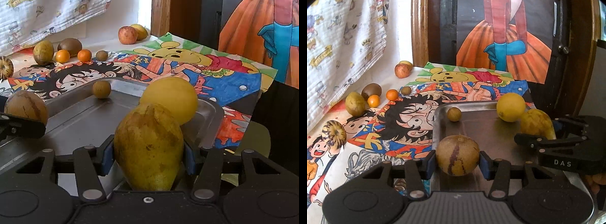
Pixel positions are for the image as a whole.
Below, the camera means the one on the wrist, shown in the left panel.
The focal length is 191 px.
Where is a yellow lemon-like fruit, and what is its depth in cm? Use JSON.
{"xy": [169, 99], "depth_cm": 18.0}
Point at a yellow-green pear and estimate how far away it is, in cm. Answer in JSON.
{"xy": [149, 146], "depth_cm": 10.1}
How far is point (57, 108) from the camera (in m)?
0.223
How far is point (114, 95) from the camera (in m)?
0.271
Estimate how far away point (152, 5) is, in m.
0.601
